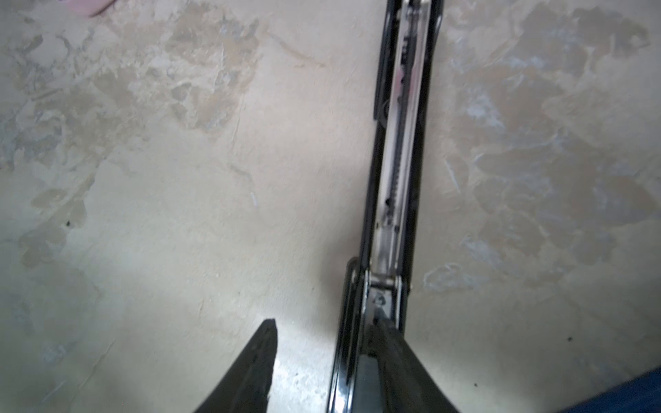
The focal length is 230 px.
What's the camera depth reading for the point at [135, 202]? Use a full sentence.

Measured from the camera, the point at [135, 202] is 0.153 meters away.

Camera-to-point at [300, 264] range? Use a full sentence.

The camera sees the point at [300, 264] at a depth of 0.134 meters.

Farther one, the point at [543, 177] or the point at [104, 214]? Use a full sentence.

For the point at [543, 177] versus the point at [104, 214], the deeper object is the point at [104, 214].

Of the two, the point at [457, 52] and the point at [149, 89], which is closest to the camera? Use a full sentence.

Out of the point at [457, 52] and the point at [149, 89], closest to the camera is the point at [457, 52].

